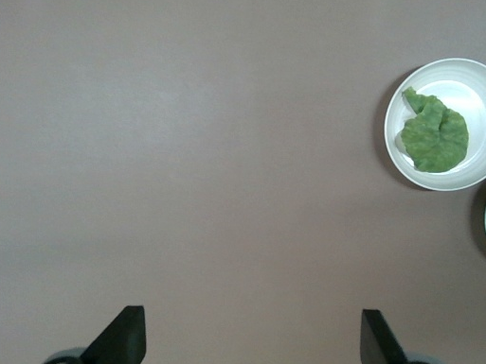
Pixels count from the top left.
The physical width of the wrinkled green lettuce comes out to 98 mm.
